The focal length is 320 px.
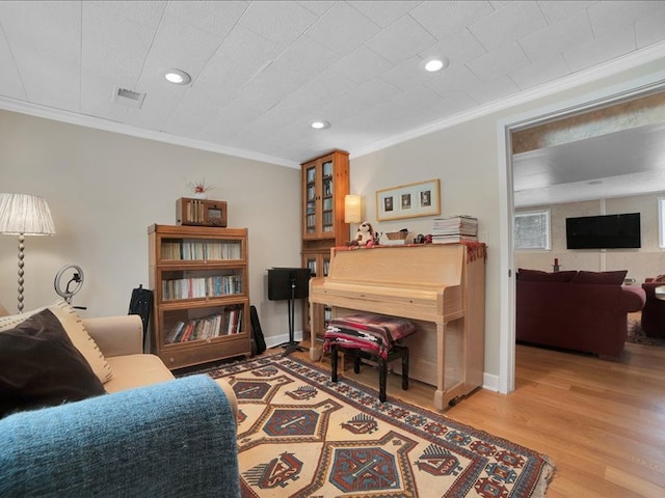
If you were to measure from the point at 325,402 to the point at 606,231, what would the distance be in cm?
732

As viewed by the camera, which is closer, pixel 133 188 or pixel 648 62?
pixel 648 62

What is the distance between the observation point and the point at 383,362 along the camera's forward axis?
232cm

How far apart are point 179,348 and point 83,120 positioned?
2.14m

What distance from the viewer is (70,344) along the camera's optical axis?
1.21 m

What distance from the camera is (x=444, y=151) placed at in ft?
9.52

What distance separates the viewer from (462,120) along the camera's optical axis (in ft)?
9.04

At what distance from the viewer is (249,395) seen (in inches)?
95.0

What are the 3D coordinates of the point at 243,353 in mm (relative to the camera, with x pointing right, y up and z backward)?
(-903, -1062, -3240)

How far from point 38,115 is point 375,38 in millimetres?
2718

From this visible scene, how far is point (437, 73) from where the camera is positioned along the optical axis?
214 cm

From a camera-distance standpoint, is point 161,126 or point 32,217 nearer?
point 32,217

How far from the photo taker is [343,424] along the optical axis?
1994 mm

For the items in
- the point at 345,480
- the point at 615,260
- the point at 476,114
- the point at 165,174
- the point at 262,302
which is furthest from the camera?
the point at 615,260

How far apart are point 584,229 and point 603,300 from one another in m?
4.63

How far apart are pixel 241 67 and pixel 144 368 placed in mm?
1892

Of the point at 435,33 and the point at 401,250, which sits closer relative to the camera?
the point at 435,33

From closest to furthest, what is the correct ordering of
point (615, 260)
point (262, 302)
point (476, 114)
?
point (476, 114) < point (262, 302) < point (615, 260)

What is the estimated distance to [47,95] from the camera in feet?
7.80

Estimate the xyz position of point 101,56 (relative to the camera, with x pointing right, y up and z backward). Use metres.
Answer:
(-1.38, 1.15, -1.91)

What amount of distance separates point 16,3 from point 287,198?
2.76 meters

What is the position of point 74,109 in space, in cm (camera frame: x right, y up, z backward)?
(-211, 114, -260)

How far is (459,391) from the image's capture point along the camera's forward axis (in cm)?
234
